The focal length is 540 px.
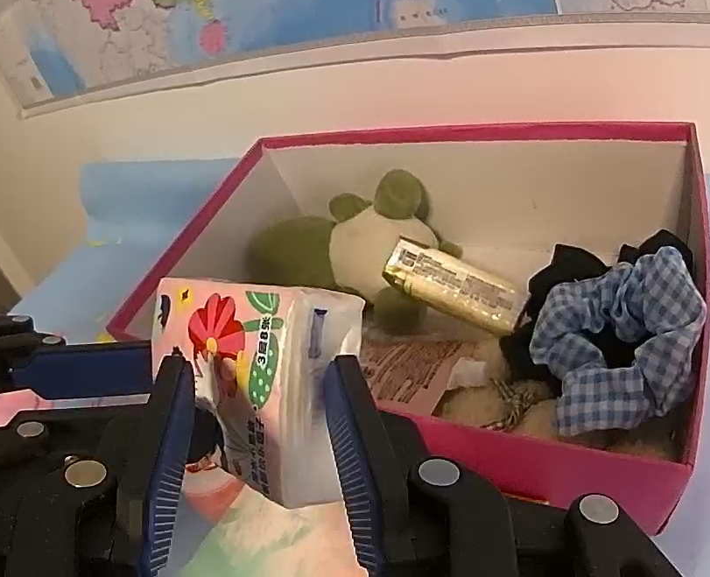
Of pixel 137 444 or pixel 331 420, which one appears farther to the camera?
pixel 331 420

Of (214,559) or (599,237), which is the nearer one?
(214,559)

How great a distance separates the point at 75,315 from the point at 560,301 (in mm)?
425

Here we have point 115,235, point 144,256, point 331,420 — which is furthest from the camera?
point 115,235

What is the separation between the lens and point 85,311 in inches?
18.32

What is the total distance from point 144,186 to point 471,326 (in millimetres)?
423

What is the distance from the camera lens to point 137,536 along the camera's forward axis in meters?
0.07

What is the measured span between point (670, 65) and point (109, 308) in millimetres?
474

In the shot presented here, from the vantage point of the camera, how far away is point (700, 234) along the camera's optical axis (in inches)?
7.52

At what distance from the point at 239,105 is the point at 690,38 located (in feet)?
1.17

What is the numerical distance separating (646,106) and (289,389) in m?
0.27

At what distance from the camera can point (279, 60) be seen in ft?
1.24

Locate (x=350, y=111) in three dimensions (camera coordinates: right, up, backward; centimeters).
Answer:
(-0.1, 13.0, -38.3)

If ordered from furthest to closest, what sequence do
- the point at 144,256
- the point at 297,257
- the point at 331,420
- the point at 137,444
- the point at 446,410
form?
1. the point at 144,256
2. the point at 297,257
3. the point at 446,410
4. the point at 331,420
5. the point at 137,444

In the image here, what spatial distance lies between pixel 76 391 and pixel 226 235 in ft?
0.64

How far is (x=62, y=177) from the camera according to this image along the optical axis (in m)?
0.76

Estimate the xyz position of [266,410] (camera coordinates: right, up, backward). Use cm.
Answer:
(-1.9, -2.8, -11.9)

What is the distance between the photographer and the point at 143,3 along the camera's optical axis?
0.40m

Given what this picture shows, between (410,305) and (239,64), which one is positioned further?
(239,64)

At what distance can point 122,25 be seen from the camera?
0.43m

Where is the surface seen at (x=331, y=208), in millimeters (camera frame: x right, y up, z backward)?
(-15, 51, -342)

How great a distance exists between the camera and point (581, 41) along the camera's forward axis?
0.26m

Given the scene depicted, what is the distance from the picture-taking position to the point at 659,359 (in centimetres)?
16.9
